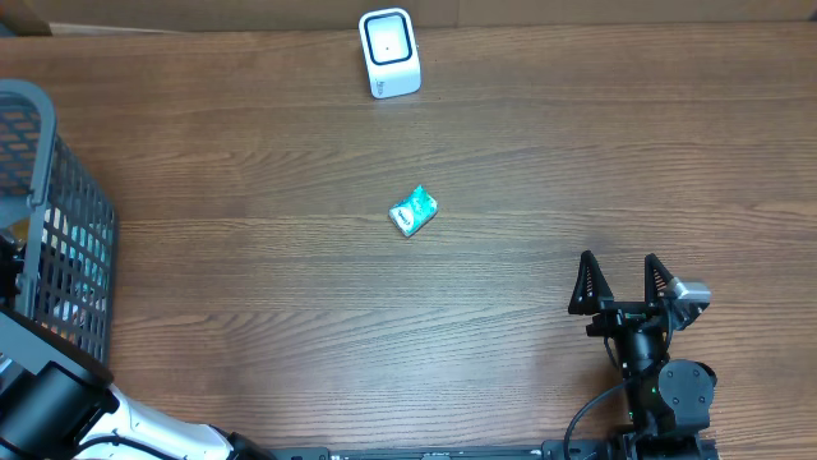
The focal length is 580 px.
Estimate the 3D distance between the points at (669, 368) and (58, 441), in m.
0.575
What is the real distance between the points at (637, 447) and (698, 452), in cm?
6.4
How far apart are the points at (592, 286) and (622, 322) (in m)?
0.053
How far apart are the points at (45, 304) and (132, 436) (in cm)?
34.3
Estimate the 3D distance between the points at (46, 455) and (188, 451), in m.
0.155
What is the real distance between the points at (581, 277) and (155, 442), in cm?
51.7
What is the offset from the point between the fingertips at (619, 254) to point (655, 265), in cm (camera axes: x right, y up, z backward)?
4.7, -1.3, -0.1
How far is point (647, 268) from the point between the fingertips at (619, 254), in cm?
4.9
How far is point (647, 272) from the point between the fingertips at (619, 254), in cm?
5.1
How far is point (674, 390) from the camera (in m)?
0.589
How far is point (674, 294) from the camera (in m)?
0.723
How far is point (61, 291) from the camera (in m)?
0.801
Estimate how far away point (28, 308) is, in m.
0.781
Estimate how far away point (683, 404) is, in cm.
58.4
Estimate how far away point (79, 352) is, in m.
0.510
